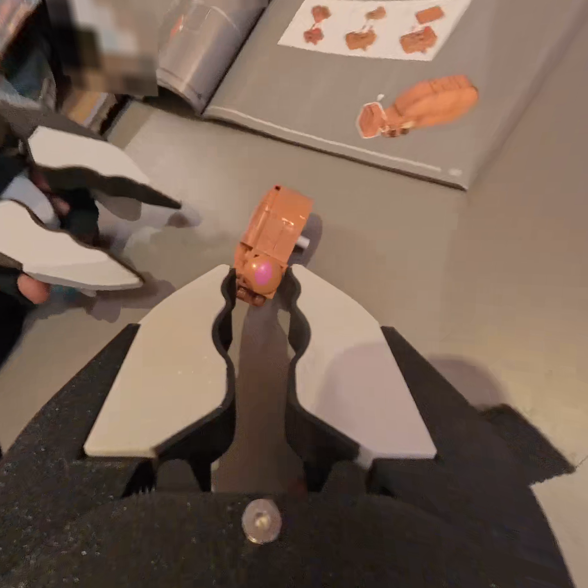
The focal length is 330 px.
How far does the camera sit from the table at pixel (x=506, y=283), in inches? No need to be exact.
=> roughly 5 in
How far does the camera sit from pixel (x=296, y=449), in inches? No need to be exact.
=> roughly 3 in
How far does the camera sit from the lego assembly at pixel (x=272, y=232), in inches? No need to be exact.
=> roughly 6 in
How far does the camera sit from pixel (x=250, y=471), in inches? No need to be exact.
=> roughly 6 in
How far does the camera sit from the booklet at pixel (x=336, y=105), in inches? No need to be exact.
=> roughly 7 in
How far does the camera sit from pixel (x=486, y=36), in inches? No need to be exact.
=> roughly 6 in
